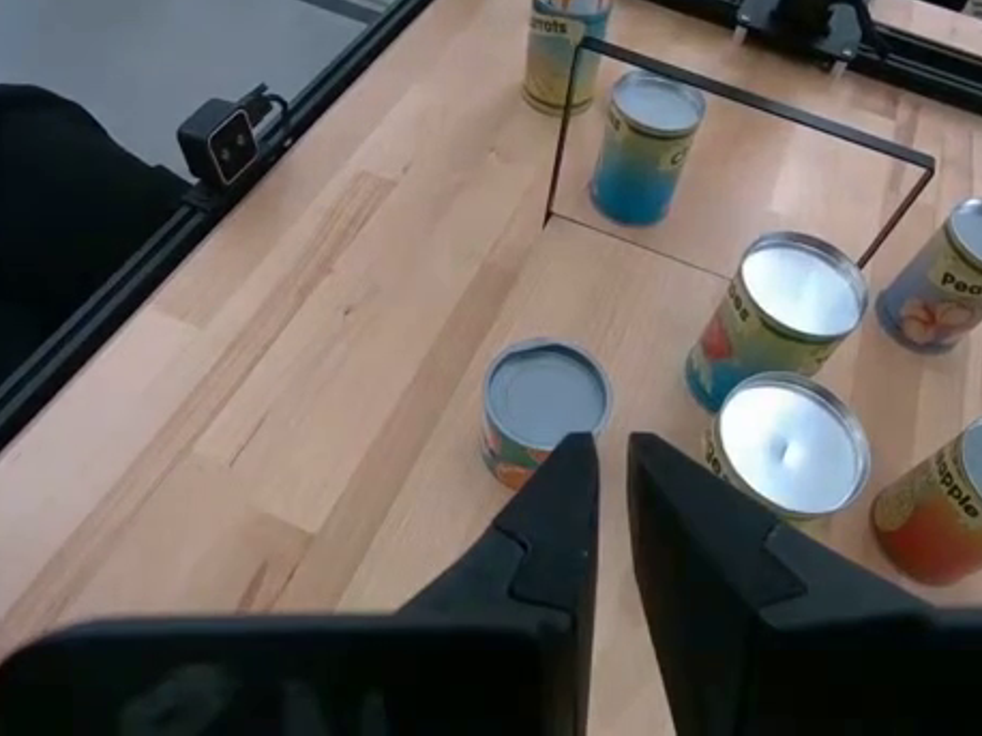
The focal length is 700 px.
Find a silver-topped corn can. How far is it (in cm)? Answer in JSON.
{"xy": [794, 303], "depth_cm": 35.0}
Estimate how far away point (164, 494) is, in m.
0.399
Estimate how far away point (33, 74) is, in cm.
169.9
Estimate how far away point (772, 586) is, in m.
0.062
